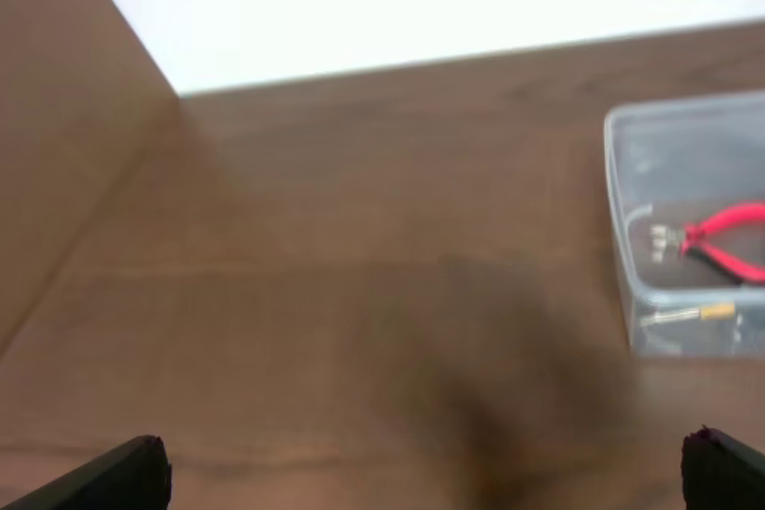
Operator: The pliers on the left side of the tool?
Robot: Nope
Operator: Gripper needs to go left or right to reach the container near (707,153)?
Robot: Right
Operator: Suppose you drive the end effector forward by 23 inches. Would you still come up short of the pliers?
Robot: Nope
Operator: With 30 inches more along my pointing direction, would I still be short of the container?
Robot: Nope
